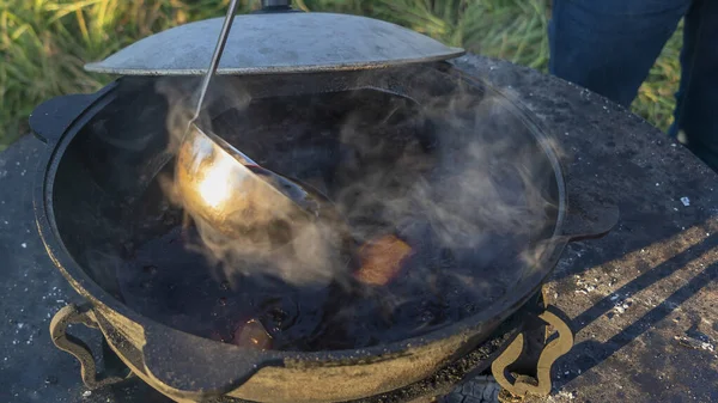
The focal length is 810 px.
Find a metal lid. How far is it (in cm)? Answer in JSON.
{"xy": [275, 48], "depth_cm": 71.6}
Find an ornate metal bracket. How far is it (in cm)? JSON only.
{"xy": [83, 348], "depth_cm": 74.4}
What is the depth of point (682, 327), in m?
0.863
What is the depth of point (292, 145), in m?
0.929
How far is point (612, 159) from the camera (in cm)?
103.5
